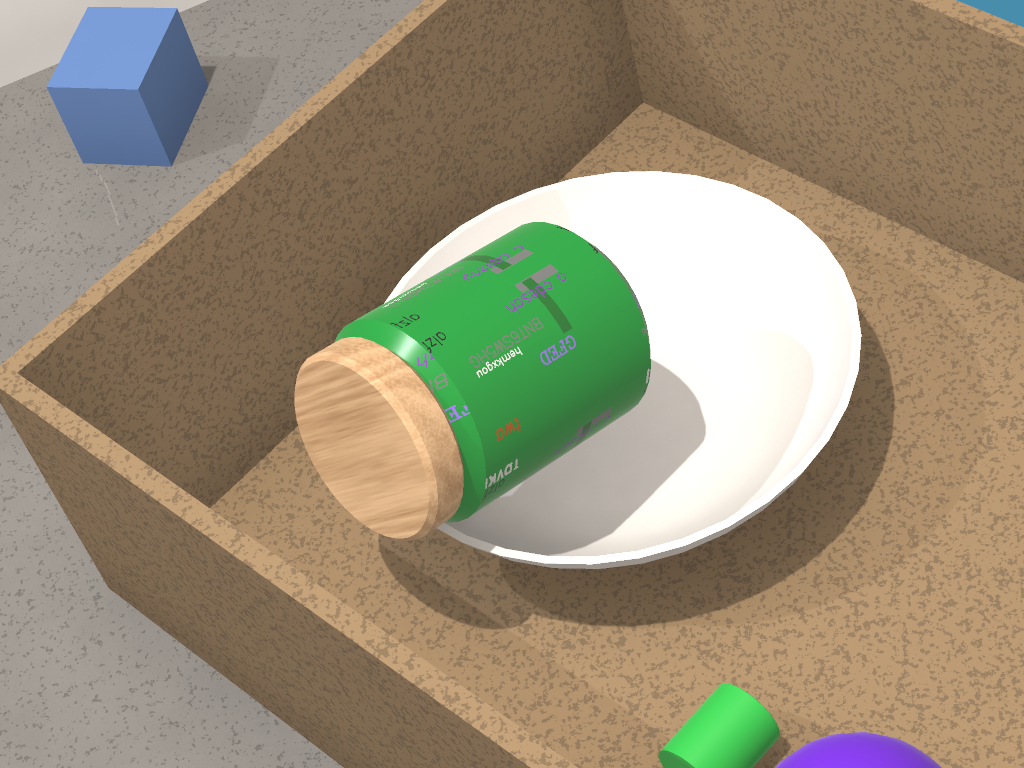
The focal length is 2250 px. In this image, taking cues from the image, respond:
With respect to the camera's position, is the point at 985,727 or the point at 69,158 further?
the point at 69,158

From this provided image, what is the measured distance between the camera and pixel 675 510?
0.78 m

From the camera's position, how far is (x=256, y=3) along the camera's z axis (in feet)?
3.31

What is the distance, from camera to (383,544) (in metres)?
0.80

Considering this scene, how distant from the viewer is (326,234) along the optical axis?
2.640 feet

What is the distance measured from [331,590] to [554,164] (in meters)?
0.20

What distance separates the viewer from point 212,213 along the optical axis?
75.6 centimetres

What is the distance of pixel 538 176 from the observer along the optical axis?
88.4 centimetres

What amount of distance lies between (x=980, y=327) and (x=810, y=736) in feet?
0.58

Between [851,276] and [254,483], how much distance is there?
0.23 meters

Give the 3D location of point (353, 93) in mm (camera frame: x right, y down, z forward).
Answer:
(-55, -101, 782)

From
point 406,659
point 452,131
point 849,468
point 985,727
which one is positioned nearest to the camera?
point 406,659

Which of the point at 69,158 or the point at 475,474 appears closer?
the point at 475,474

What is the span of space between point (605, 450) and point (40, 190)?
30.2 centimetres

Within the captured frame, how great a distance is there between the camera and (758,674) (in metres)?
0.73

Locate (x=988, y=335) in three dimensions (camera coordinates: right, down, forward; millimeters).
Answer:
(170, -17, 804)

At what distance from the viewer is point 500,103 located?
846mm
